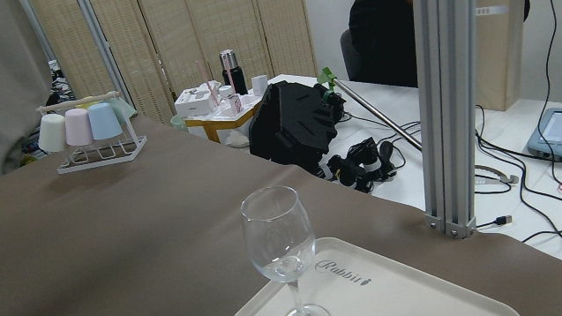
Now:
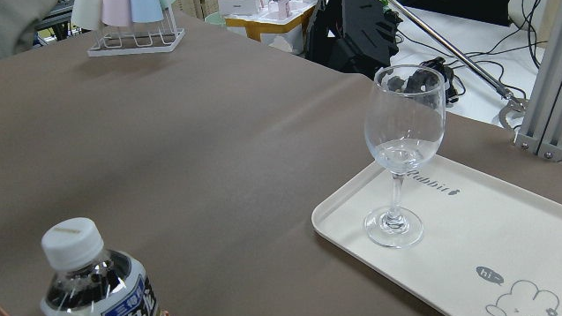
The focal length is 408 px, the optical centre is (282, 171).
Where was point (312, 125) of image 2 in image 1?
hidden
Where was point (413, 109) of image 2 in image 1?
[274, 233]
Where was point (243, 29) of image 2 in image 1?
[201, 128]
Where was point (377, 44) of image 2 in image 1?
[314, 132]
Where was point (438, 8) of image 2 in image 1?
[385, 79]
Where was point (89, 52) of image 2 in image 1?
[59, 170]
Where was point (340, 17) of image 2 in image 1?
[279, 111]
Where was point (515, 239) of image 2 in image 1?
out of view
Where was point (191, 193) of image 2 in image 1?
[128, 310]
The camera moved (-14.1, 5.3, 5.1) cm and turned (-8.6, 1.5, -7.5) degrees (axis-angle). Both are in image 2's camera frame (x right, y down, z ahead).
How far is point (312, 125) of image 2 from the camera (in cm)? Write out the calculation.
Match in image 1: hidden, so can't triangulate
Estimated depth ≈ 70.1 cm
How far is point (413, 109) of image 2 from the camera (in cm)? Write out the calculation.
Match in image 1: (274, 233)
Lens distortion: small
With the camera's turn undone = (274, 233) rotated by (8.6, -1.5, 7.5) degrees = (260, 169)
Shift in x = 260 - 413 = -153 px
Pixels from centre = 260 - 282 = -22 px
Depth = (focal length · move right - pixels from centre · move ahead) / shift = (408 · (-14.1) - (-22) · 5.1) / (-153) = (-5752.8 - (-112.2)) / (-153) = -5640.6 / (-153) = 36.9 cm
